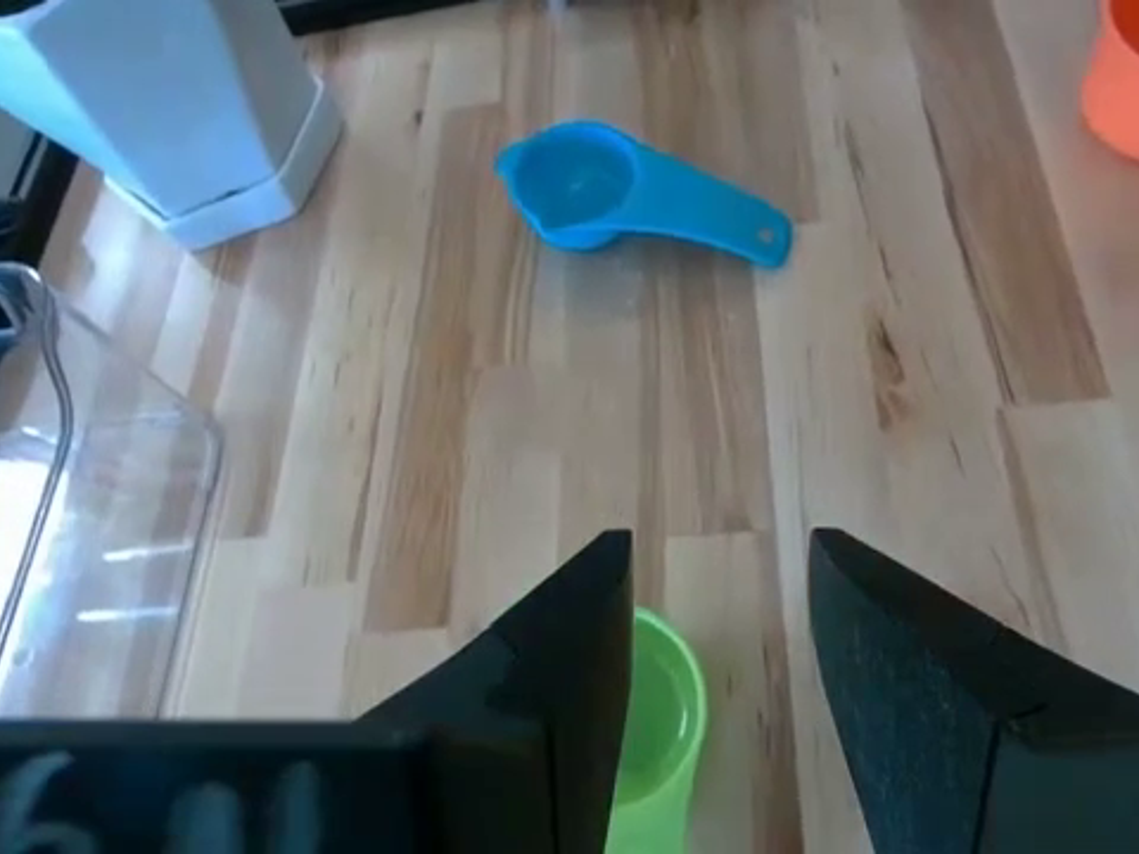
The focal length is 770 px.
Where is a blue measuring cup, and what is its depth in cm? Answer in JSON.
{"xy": [599, 188], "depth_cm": 36.1}
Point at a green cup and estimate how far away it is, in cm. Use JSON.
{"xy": [663, 727], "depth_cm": 27.3}
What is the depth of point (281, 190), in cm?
40.6
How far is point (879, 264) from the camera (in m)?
0.340
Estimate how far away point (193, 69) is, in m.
0.342
